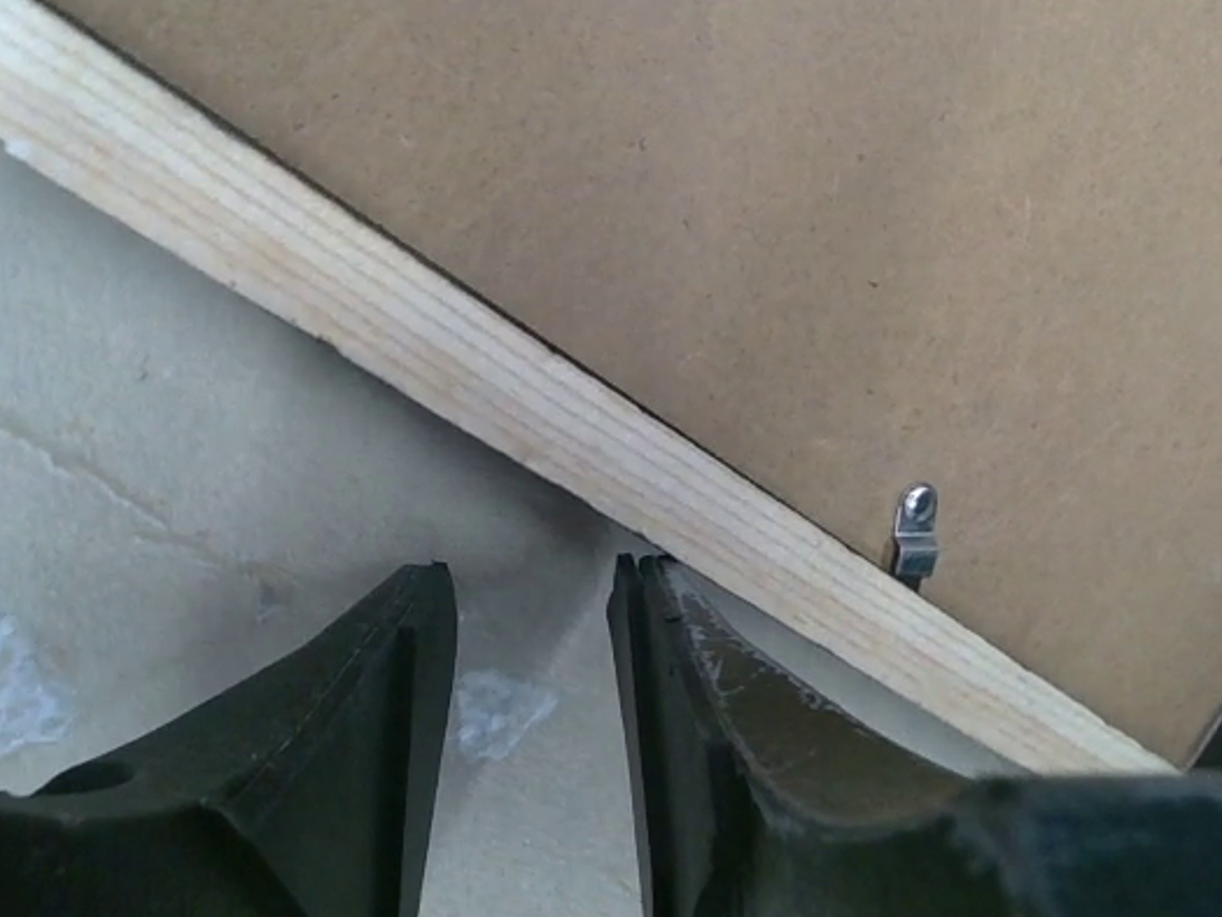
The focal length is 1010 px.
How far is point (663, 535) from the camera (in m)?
0.150
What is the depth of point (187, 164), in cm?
11.7
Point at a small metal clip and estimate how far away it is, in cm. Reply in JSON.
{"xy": [915, 547], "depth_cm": 17.4}
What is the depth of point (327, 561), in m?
0.144
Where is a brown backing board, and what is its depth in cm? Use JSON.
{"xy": [1006, 162], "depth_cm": 16.2}
